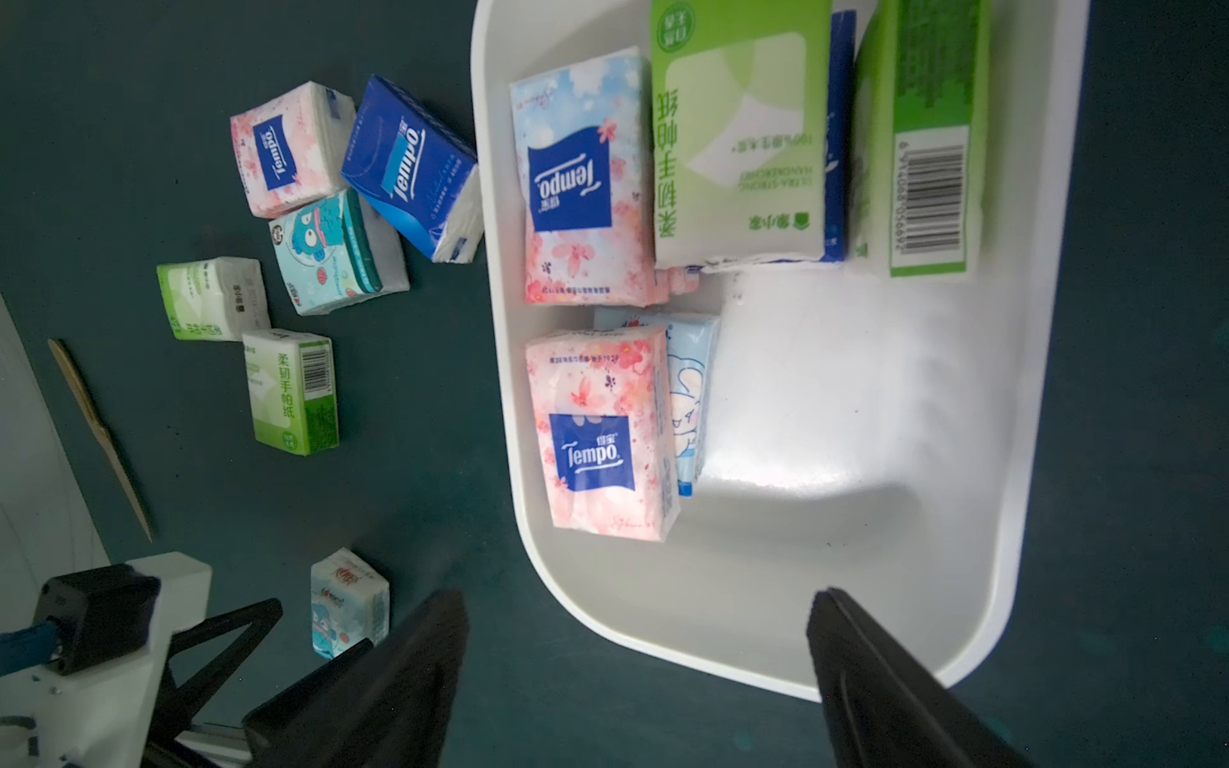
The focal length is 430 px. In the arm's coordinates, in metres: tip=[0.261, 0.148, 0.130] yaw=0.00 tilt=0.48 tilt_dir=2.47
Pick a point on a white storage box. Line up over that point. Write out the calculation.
White storage box: at (831, 399)
Going straight down, the gripper lands at: (730, 450)
Gap right in the image: about 0.041 m
Gap up in the image: about 0.027 m
Image right, in the arm's axes = (cos(yaw), sin(yaw)) = (cos(0.00), sin(0.00)) = (1.000, 0.000)
Image up, in the arm's axes = (-sin(yaw), cos(yaw)) = (0.000, 1.000)
Move = gap right * image right + gap up * image up = 0.041 * (1.000, 0.000) + 0.027 * (0.000, 1.000) = (0.041, 0.027) m
Target = tip + move = (0.261, 0.148) + (0.041, 0.027) = (0.302, 0.175) m
Length of the move = sqrt(0.041^2 + 0.027^2) = 0.049 m
Already lined up (within 0.02 m)? 0.049 >= 0.02, so no
